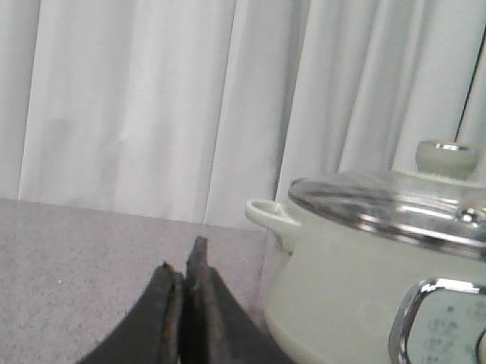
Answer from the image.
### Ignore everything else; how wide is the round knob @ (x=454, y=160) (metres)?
It measures about 0.026 m.

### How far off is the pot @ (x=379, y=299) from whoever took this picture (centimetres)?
It's 30.7 cm away.

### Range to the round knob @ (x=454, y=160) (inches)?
Approximately 14.5 in.

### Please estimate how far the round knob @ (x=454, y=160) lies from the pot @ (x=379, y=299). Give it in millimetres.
Best guess: 140 mm.

